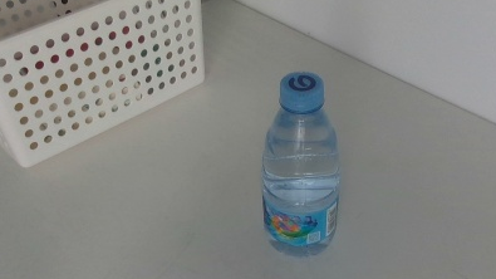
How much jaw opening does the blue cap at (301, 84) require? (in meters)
0.030 m.
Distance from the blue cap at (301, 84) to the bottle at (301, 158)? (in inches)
2.1 in.
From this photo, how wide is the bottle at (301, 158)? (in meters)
0.059 m.
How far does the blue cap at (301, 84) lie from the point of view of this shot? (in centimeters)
41.4 cm.
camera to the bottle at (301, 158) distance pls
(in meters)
0.426 m.
